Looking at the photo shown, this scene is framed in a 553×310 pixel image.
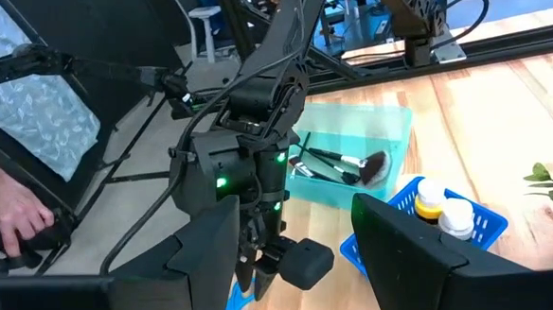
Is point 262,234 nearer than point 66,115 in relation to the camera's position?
Yes

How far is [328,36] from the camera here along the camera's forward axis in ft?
9.338

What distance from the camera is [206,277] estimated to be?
69 mm

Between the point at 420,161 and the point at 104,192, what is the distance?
90.12 inches

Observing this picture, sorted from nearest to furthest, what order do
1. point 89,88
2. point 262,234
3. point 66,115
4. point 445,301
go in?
point 445,301 < point 262,234 < point 66,115 < point 89,88

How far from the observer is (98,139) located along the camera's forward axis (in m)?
2.553

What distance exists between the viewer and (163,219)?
1.804 meters

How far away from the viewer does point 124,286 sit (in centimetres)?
3.8

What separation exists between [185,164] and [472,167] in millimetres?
419

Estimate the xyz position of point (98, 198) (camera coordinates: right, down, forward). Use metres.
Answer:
(-1.282, 0.316, 2.187)

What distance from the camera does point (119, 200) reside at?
209.7 centimetres

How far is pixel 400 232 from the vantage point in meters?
0.080

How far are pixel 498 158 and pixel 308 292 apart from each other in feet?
1.132

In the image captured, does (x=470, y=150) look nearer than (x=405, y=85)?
Yes

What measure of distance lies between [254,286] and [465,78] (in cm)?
56.8

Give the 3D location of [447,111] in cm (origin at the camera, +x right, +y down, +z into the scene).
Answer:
(31.3, -7.9, 56.7)

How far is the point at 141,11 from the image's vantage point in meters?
3.156

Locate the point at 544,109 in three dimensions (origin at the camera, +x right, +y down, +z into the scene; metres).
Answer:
(0.437, -0.074, 0.504)

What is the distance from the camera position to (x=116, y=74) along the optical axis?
724 mm

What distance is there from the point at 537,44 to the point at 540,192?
0.370 meters

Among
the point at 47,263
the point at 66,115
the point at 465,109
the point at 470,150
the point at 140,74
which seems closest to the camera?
the point at 470,150

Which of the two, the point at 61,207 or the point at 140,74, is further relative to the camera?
the point at 61,207

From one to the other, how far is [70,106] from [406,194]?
2.628 meters
